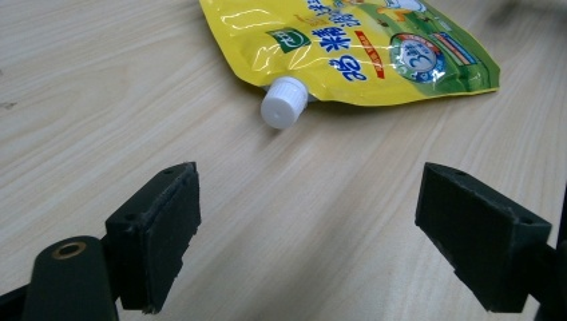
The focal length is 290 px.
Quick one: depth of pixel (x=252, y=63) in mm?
176 mm.
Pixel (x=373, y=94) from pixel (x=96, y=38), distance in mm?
179 mm.
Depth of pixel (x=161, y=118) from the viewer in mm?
159 mm.
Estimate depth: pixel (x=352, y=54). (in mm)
184 mm.
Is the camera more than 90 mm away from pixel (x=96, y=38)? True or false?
True.
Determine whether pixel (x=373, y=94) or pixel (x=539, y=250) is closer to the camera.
Pixel (x=539, y=250).
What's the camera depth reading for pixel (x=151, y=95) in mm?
167 mm.
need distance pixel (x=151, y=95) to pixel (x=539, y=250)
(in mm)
177 mm.
